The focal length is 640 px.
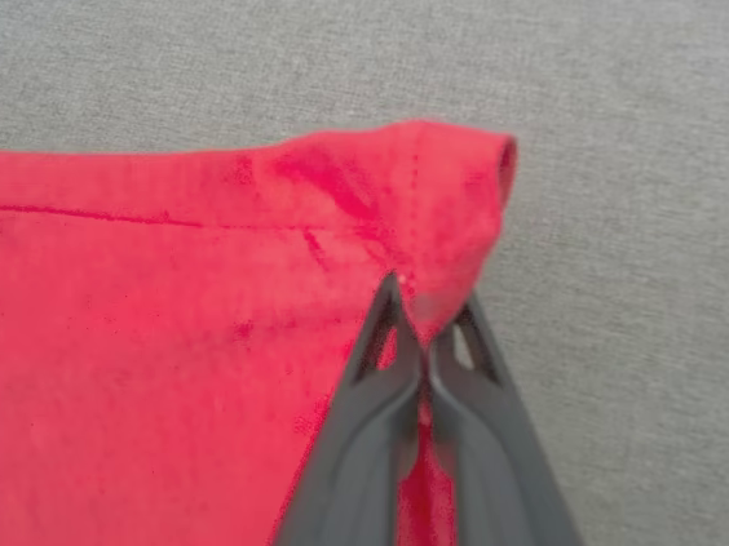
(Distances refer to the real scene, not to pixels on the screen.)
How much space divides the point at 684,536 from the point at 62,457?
0.191 meters

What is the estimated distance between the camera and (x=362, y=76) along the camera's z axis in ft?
0.842

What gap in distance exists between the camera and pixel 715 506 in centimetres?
19.3

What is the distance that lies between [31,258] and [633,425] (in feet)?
0.723

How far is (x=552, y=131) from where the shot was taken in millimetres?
235

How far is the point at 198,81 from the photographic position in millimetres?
270

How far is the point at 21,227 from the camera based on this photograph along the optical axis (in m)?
0.256

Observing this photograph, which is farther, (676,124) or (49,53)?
(49,53)

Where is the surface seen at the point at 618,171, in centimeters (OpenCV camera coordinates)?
(9.4, -3.8, 22.6)

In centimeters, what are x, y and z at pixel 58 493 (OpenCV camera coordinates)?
(-8.9, 6.5, 19.4)

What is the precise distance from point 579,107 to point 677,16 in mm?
61

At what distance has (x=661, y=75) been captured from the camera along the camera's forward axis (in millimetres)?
236

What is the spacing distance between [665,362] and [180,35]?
0.237 m

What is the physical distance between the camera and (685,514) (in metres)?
0.194

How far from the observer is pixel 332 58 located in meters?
0.262

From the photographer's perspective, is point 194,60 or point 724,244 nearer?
point 724,244

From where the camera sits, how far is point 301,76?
262 millimetres

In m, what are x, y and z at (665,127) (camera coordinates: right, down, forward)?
(0.113, -0.055, 0.228)

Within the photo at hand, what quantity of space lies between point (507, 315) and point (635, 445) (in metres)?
0.059

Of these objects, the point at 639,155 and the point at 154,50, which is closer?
the point at 639,155

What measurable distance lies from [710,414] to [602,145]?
102 millimetres
